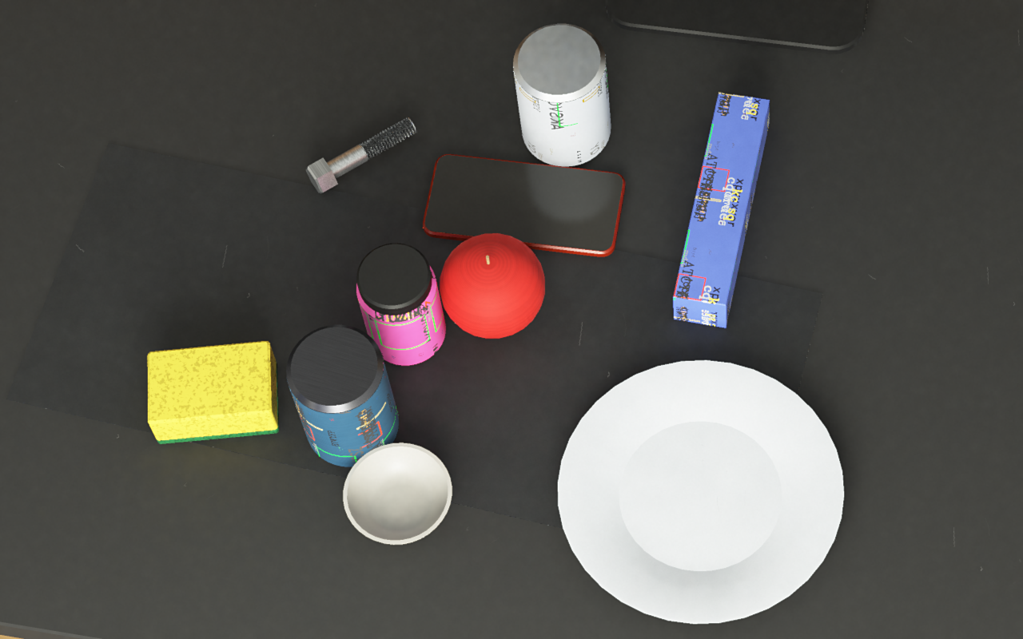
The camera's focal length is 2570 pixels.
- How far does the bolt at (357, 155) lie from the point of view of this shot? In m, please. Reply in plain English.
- The camera is separated from the bolt at (357, 155) by 2.12 m.
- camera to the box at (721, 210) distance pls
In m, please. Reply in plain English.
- The camera sees the box at (721, 210) at a depth of 2.05 m.
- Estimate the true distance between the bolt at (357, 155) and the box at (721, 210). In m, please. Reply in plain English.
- The box at (721, 210) lies at a distance from the bolt at (357, 155) of about 0.31 m.
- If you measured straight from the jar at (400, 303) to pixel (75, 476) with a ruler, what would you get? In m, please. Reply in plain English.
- In the real scene, the jar at (400, 303) and pixel (75, 476) are separated by 0.30 m, point to point.
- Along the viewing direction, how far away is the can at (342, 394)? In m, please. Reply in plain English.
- The image puts the can at (342, 394) at a depth of 1.92 m.
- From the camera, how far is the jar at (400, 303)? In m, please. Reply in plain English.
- The camera sees the jar at (400, 303) at a depth of 1.96 m.
